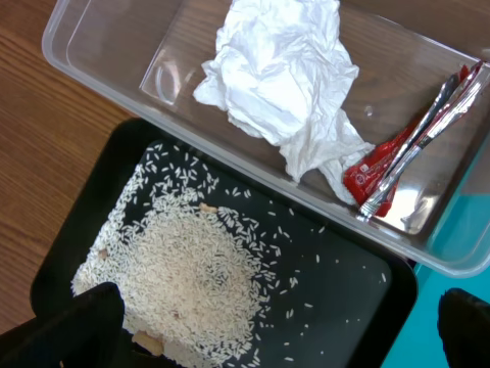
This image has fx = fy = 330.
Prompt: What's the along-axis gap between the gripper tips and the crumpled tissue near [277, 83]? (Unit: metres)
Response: About 0.205 m.

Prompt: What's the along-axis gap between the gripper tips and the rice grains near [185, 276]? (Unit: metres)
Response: About 0.159 m.

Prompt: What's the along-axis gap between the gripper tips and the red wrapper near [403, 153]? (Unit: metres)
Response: About 0.159 m.

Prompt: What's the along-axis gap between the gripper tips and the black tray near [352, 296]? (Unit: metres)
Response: About 0.138 m.

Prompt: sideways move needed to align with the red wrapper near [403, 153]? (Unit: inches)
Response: Estimate: 3.5 in to the right.

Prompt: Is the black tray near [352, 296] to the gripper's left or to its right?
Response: Right for the black tray near [352, 296].

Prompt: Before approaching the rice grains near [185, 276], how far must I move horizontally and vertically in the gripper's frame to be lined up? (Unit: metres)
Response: Move 0.087 m to the left and 0.131 m down.

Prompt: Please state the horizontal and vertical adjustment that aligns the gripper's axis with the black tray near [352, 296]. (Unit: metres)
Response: To line the gripper up with the black tray near [352, 296] in its own frame, it should move 0.059 m to the right and 0.135 m down.

